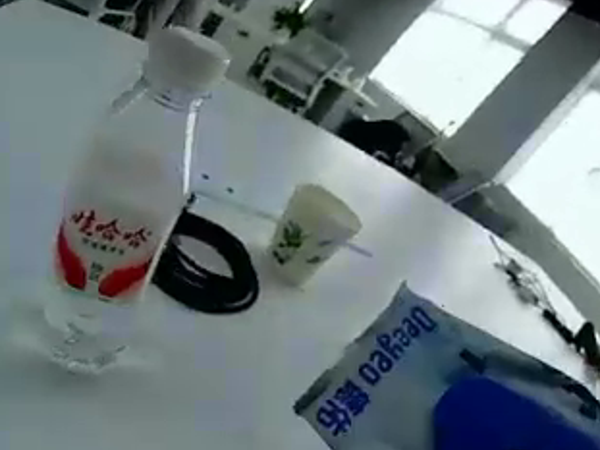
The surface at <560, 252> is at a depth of 216.3 centimetres.
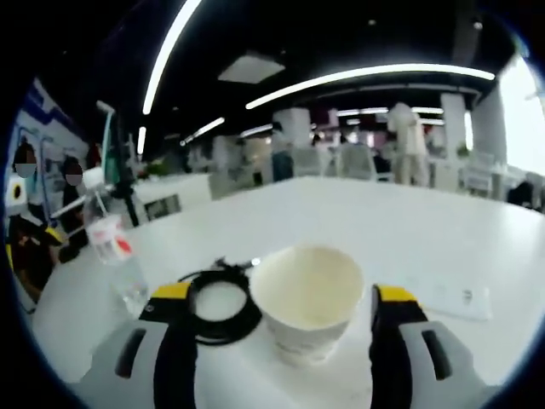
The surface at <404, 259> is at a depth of 20.6 centimetres.
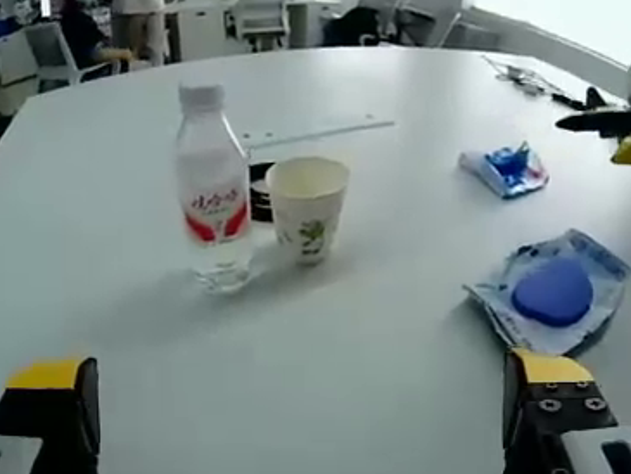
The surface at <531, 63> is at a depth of 142.6 centimetres.
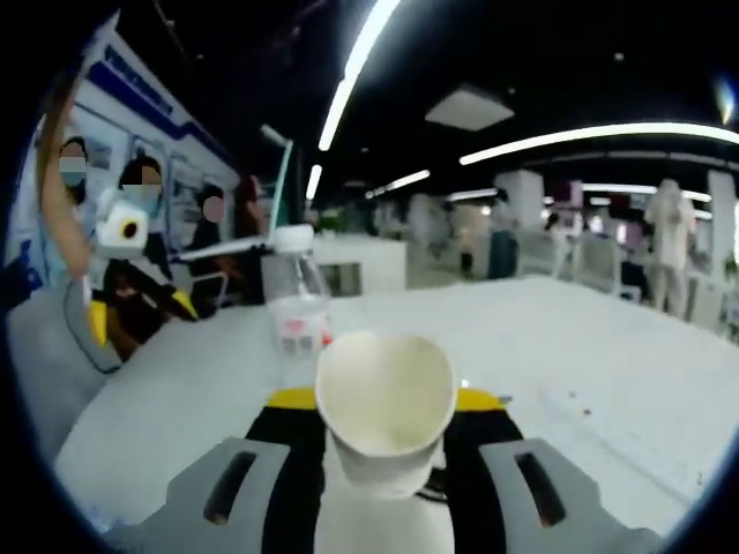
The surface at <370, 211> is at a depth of 523.9 centimetres.
